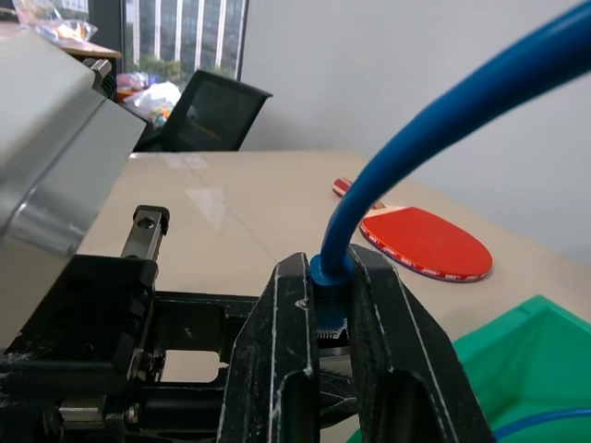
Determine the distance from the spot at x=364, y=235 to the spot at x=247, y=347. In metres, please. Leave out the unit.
0.405
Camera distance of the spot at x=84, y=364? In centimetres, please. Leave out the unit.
8.5
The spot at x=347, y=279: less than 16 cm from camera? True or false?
true
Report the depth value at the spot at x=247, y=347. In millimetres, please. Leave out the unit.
63
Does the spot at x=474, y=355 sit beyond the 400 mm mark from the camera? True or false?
false
